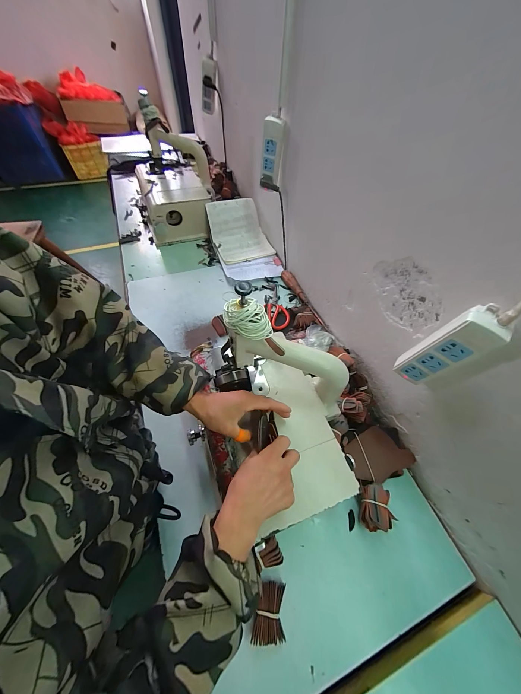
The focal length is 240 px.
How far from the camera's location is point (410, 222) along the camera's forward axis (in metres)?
0.71

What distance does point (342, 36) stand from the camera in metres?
0.64

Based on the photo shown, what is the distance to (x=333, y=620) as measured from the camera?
0.41 meters

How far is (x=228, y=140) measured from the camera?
1226mm

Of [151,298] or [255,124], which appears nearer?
[151,298]

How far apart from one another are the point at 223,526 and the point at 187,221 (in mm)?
937

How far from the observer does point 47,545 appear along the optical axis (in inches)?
7.16

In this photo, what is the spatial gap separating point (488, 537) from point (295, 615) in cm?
36.2

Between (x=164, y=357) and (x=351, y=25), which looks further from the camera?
(x=351, y=25)

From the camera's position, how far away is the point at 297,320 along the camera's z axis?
73.2 cm

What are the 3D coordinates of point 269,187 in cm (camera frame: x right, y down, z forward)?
(2.6, -47.2, 71.3)

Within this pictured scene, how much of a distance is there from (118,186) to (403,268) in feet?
4.33

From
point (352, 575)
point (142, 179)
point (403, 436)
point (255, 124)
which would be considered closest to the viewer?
point (352, 575)

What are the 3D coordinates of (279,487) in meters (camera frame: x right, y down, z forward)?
(0.025, 0.185, 0.317)

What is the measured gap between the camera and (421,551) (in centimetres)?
46.6

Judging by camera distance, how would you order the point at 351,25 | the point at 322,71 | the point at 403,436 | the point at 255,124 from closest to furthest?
the point at 403,436
the point at 351,25
the point at 322,71
the point at 255,124

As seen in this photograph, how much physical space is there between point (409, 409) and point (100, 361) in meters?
0.57

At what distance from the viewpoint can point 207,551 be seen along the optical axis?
0.25 meters

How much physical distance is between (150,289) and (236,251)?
1.114 ft

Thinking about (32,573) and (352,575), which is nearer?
(32,573)

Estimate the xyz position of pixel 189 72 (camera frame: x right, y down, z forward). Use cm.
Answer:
(-36.4, -140.2, 122.7)

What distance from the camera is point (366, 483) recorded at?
0.51m

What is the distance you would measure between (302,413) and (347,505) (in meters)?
0.23
